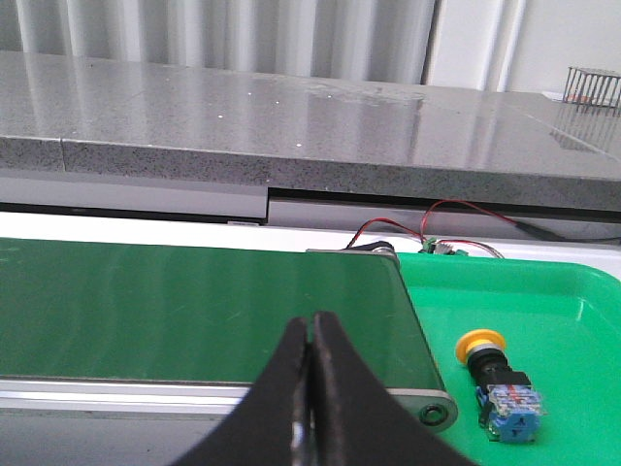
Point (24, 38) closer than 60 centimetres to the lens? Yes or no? No.
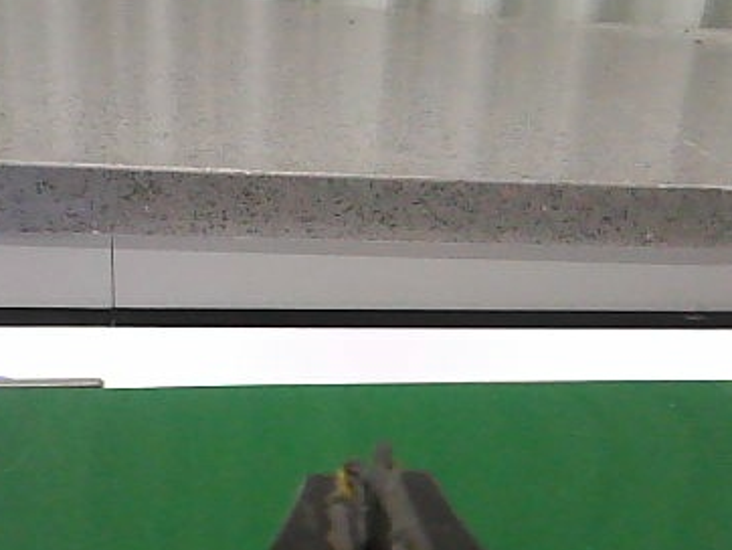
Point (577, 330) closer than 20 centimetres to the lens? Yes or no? No.
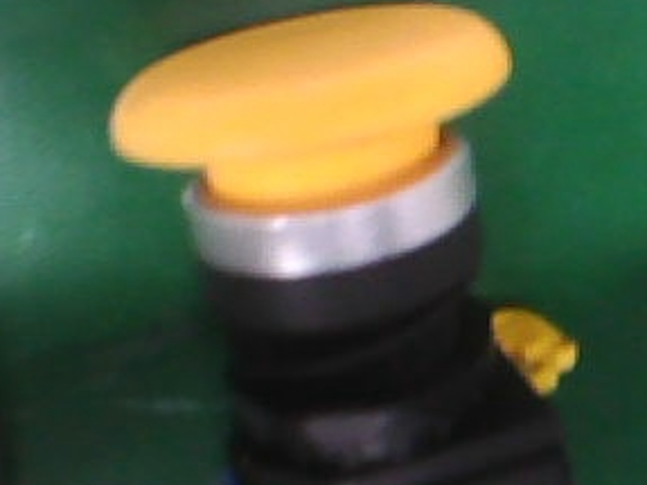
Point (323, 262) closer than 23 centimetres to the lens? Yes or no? Yes.
